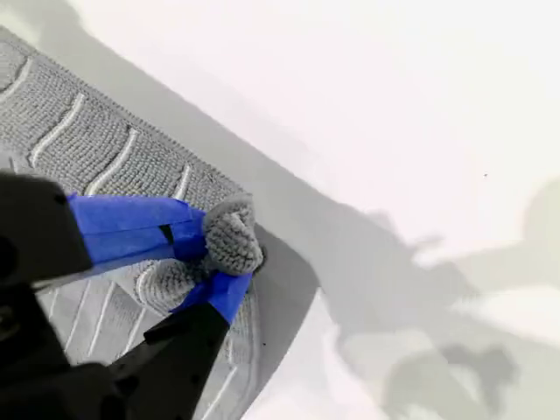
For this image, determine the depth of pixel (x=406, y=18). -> 14.9 cm.
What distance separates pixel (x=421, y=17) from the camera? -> 14.7 cm.
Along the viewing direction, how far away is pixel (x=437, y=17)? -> 14.5 cm.
